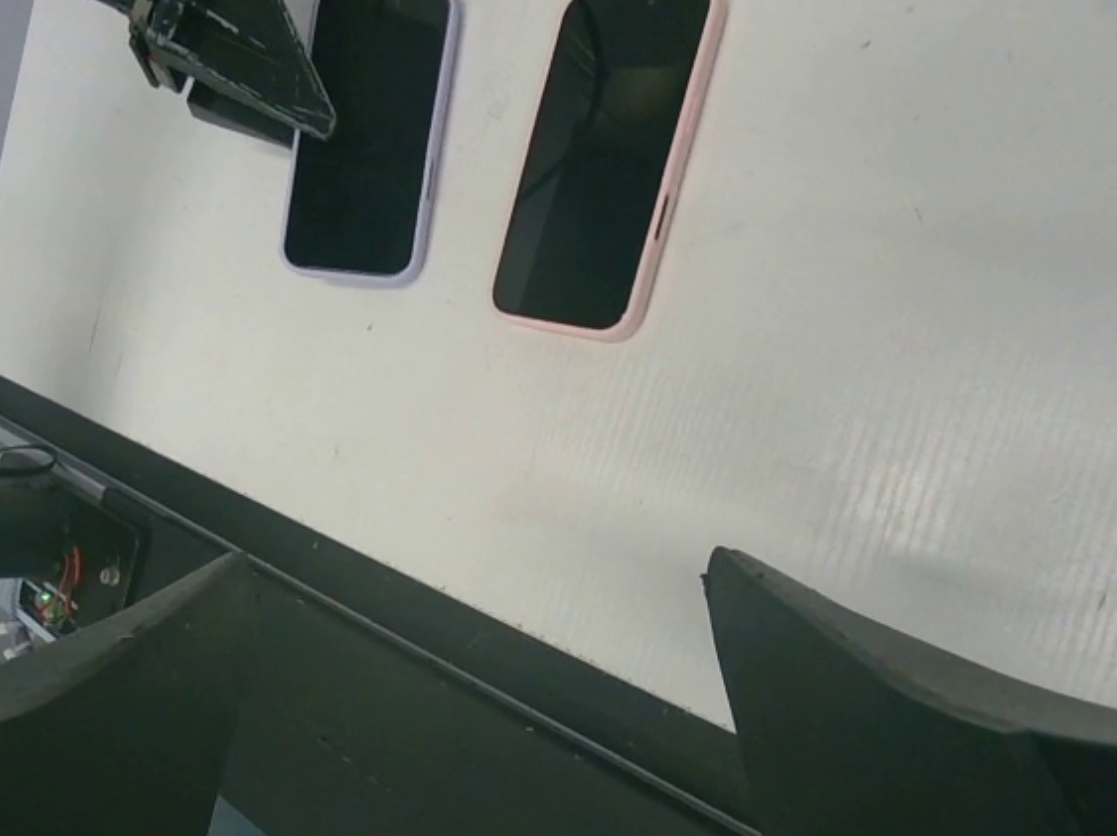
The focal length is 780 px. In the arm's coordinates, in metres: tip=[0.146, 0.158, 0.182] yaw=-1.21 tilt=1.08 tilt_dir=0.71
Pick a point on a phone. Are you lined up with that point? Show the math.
Phone: at (635, 54)
Going straight down, the gripper lands at: (734, 556)
Gap right in the image ≈ -0.030 m
Gap up in the image ≈ 0.208 m
Image right, in the arm's axes = (cos(yaw), sin(yaw)) = (cos(-1.21), sin(-1.21)) = (0.353, -0.936)
Image up, in the arm's axes = (-sin(yaw), cos(yaw)) = (0.936, 0.353)
Move = gap right * image right + gap up * image up = -0.030 * (0.353, -0.936) + 0.208 * (0.936, 0.353) = (0.184, 0.102) m
Target = tip + move = (0.146, 0.158) + (0.184, 0.102) = (0.330, 0.260) m
Length of the move = sqrt(0.184^2 + 0.102^2) = 0.210 m
Lined up (within 0.02 m)? 0.210 >= 0.02, so no
